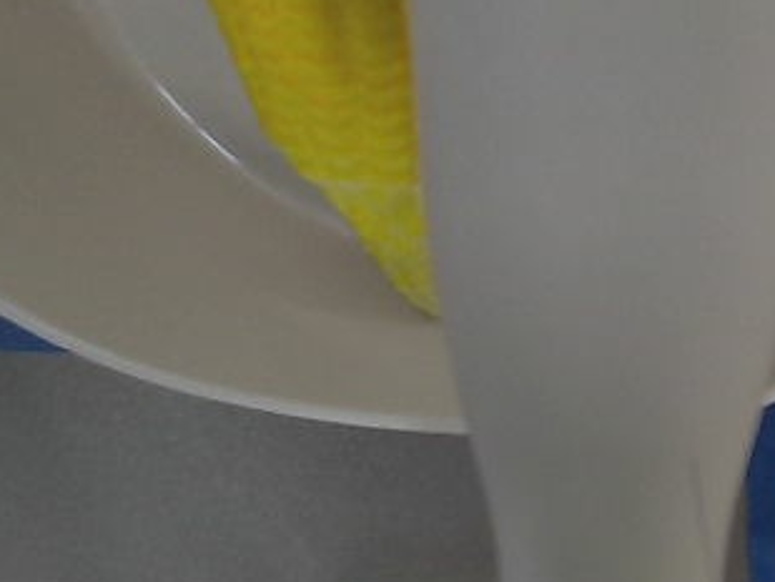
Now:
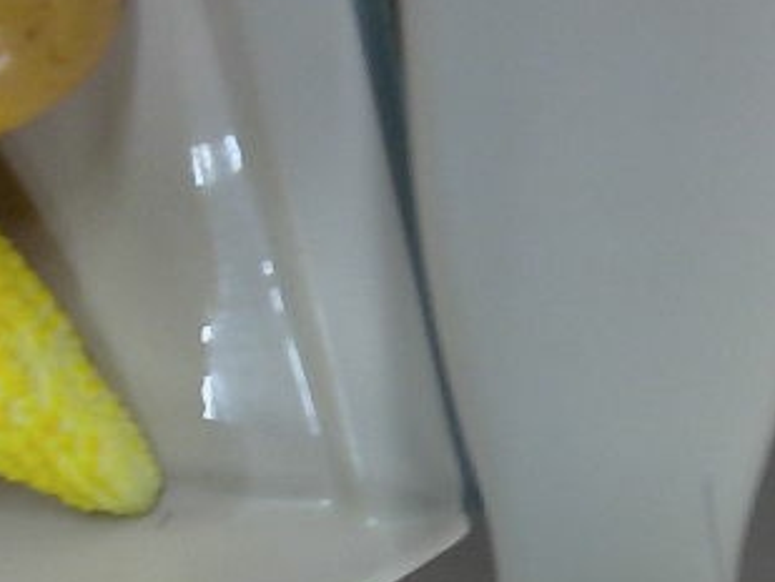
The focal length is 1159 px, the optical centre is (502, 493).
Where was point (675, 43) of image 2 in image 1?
out of view
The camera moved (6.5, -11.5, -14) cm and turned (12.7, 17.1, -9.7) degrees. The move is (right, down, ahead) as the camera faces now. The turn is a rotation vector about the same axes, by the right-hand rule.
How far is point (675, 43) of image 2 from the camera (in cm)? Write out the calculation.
Match in image 1: out of view, so can't triangulate
Depth by eye ≈ 14.2 cm
